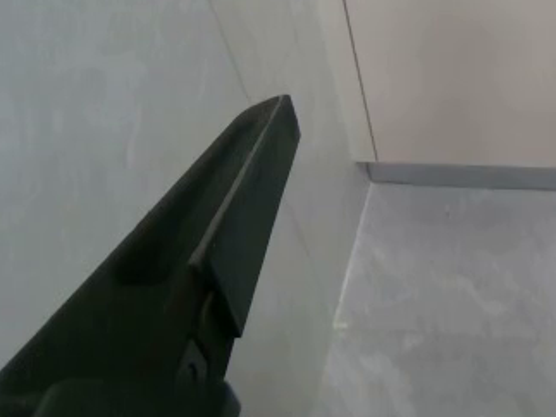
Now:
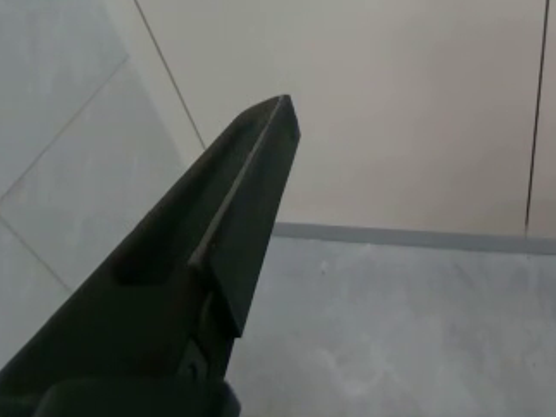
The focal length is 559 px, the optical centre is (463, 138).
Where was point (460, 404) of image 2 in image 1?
out of view
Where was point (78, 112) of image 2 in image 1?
[290, 44]
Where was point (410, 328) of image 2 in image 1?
[536, 258]
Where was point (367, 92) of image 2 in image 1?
[525, 30]
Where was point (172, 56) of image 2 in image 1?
[355, 0]
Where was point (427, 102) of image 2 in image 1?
out of view
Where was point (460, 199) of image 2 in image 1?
out of view
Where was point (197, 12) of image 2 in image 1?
out of view
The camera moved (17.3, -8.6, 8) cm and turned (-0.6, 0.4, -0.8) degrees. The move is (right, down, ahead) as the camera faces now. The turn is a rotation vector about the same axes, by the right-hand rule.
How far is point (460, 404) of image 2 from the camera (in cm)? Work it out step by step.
In image 1: out of view, so can't triangulate
Estimated depth ≈ 69.2 cm
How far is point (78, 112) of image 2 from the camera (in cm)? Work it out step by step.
In image 1: (290, 44)
Lens distortion: too large to triangulate
Estimated depth ≈ 51.8 cm
